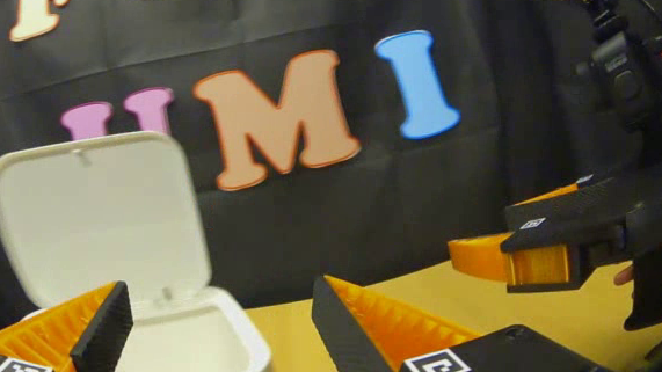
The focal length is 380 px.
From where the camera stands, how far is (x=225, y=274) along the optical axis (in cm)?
85.1

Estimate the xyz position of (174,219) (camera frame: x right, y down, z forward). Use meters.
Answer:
(-0.138, 0.039, 0.310)

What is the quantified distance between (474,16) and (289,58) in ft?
1.640

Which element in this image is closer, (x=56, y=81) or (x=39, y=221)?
(x=39, y=221)

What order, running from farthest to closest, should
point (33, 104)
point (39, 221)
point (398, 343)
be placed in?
point (33, 104)
point (39, 221)
point (398, 343)

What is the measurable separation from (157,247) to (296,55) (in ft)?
2.112

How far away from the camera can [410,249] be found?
3.014 feet

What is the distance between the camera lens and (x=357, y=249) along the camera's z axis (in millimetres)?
901

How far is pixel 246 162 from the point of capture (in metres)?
0.820

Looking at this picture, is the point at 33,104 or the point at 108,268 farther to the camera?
the point at 33,104

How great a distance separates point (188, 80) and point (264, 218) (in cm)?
41.1

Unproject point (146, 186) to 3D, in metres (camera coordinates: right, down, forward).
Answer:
(-0.157, 0.005, 0.290)

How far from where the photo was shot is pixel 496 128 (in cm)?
84.5

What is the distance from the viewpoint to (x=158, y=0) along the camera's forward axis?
718 millimetres

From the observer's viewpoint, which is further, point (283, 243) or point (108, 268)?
point (283, 243)

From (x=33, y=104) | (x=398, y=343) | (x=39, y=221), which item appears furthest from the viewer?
(x=33, y=104)

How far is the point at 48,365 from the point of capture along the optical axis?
7.0 centimetres

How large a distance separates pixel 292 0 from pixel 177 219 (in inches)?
28.30

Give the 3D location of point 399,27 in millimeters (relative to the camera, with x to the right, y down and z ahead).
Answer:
(193, -427, 828)

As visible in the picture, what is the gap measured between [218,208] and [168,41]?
47.5 cm

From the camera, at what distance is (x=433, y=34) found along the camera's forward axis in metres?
0.832

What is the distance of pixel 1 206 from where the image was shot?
23.1 cm

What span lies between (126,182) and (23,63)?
0.819m
